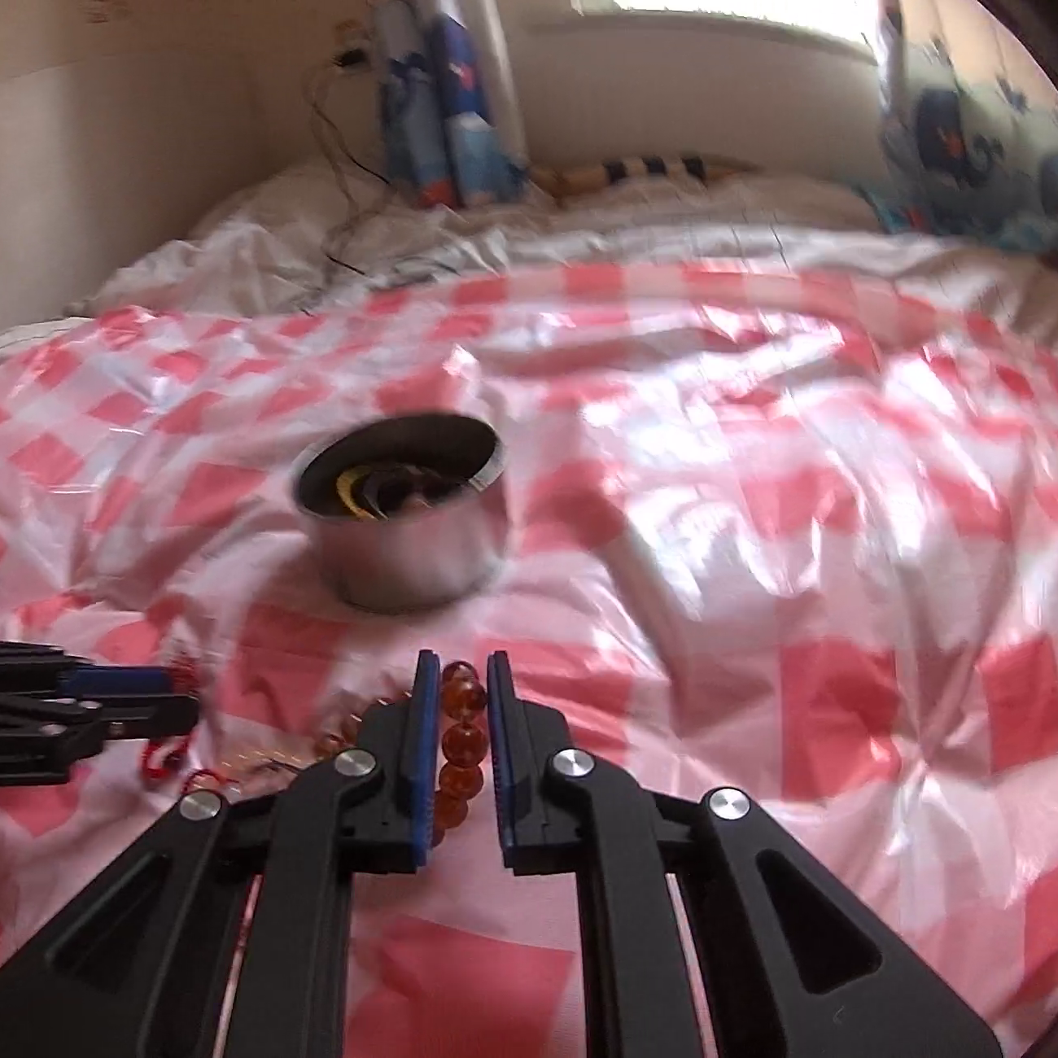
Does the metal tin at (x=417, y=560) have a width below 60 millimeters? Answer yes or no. no
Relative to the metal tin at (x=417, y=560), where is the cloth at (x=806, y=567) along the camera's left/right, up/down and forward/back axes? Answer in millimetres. 152 millimeters to the right; 3 millimeters down; 39 millimeters back
